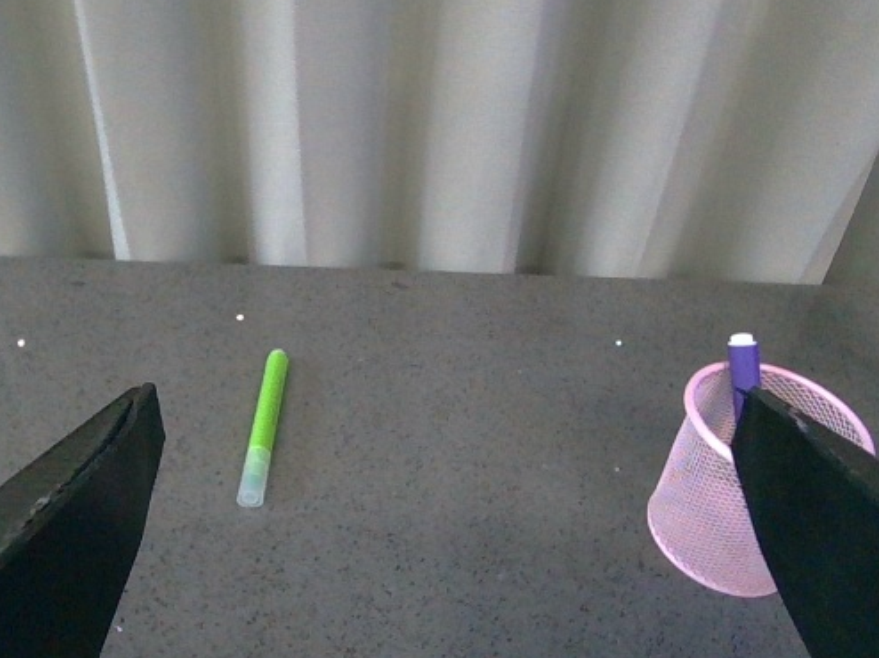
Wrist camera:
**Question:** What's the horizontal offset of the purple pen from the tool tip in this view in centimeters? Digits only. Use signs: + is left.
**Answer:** -19.4

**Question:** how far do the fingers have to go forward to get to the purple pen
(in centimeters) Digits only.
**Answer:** 23.8

